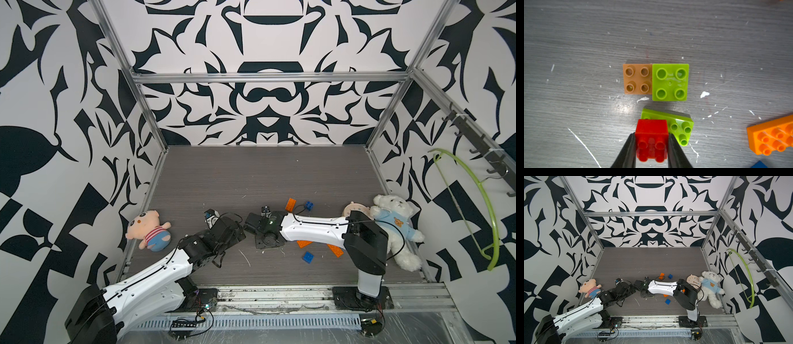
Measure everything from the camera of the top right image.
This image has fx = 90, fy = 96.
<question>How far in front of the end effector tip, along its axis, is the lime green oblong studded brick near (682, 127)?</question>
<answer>1.5 cm.</answer>
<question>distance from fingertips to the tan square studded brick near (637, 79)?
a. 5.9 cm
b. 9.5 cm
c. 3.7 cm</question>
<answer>a.</answer>
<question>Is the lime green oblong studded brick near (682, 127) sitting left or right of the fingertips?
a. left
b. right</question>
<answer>b.</answer>
